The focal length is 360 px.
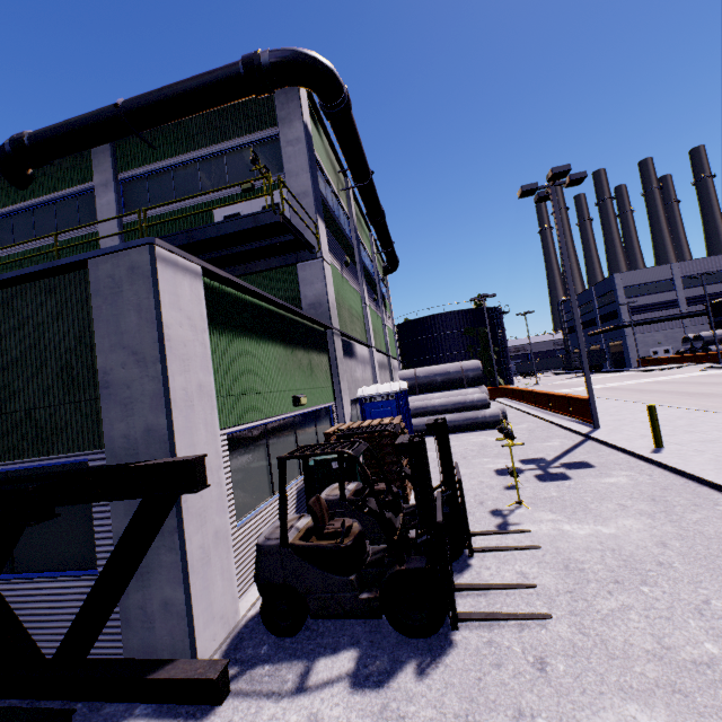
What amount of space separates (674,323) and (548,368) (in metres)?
21.9

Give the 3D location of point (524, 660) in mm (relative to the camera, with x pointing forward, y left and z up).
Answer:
(3656, -1651, -3034)

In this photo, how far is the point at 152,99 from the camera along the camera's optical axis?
12.5 m

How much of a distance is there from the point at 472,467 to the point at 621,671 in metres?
8.00

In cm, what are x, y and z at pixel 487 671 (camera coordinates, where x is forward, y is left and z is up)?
(358, -126, -308)

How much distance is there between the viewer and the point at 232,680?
3.94 m

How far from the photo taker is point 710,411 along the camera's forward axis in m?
13.8

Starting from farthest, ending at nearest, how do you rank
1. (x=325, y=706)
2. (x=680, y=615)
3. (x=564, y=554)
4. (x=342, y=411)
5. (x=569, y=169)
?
(x=569, y=169) → (x=342, y=411) → (x=564, y=554) → (x=680, y=615) → (x=325, y=706)

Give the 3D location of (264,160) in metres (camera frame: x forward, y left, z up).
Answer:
(13.41, 3.58, 7.44)

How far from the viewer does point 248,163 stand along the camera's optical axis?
1354 centimetres

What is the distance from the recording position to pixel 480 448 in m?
13.9

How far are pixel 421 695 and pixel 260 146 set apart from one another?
51.4ft

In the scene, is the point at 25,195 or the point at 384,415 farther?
the point at 25,195

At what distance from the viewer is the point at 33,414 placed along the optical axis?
4930 mm

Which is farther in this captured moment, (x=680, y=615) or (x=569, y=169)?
(x=569, y=169)

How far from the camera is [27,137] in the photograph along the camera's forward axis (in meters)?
13.5

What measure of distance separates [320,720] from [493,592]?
2.63 metres

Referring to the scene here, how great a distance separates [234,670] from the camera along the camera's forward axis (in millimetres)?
4090

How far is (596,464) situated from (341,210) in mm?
16074

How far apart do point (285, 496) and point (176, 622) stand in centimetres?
176

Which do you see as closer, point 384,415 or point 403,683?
point 403,683

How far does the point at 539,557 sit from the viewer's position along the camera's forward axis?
553 cm

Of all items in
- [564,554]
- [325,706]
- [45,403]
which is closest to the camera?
[325,706]
